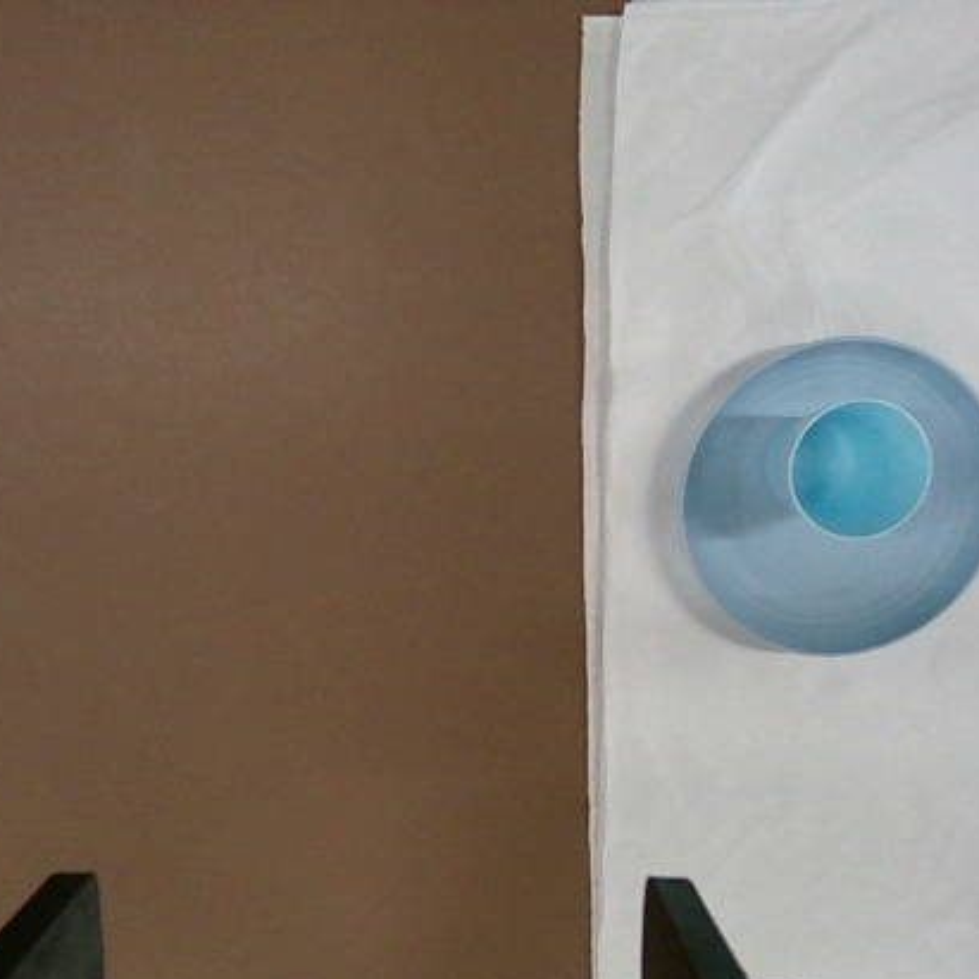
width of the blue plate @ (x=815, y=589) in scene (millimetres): 197
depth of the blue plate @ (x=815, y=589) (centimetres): 60
